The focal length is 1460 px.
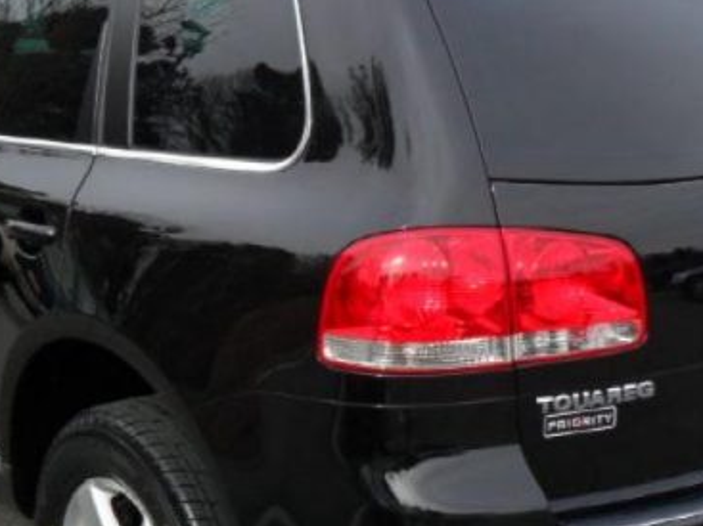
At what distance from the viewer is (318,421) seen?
2487 mm

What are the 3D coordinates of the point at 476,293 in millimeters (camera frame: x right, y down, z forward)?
(207, 51, 2442)

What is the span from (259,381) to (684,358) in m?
0.76

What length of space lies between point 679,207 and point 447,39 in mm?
510

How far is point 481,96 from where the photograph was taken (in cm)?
255

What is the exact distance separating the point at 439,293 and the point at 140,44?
3.34 feet

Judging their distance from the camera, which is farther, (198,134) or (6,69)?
(6,69)

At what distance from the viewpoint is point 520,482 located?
8.07 ft

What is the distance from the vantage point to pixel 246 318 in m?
2.61

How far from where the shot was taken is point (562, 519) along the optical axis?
2.51 m

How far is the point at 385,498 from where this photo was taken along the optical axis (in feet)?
8.00

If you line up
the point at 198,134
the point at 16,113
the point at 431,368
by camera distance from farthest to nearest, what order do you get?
the point at 16,113, the point at 198,134, the point at 431,368

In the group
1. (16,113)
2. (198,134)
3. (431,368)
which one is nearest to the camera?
(431,368)

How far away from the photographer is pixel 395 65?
2565 mm

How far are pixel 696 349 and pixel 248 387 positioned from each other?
31.7 inches

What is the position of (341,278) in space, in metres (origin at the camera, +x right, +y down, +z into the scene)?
(-0.02, 0.03, 2.48)

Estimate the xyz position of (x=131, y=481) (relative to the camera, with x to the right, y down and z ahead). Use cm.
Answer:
(-43, 42, 282)

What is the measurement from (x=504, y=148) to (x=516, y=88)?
13cm

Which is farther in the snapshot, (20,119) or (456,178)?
(20,119)

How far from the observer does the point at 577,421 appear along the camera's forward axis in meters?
2.51

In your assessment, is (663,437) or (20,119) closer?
(663,437)

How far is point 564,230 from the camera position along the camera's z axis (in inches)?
98.3

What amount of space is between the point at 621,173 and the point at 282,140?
62 centimetres
